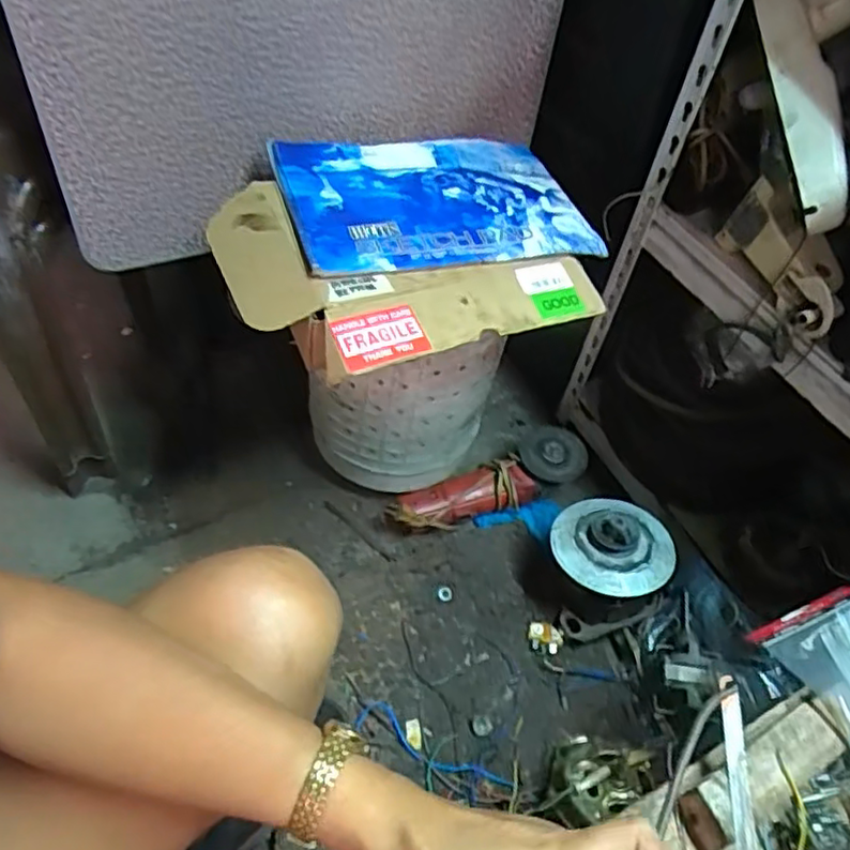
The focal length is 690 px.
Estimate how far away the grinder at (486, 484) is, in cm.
100.9
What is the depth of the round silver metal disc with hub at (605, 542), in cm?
88.4
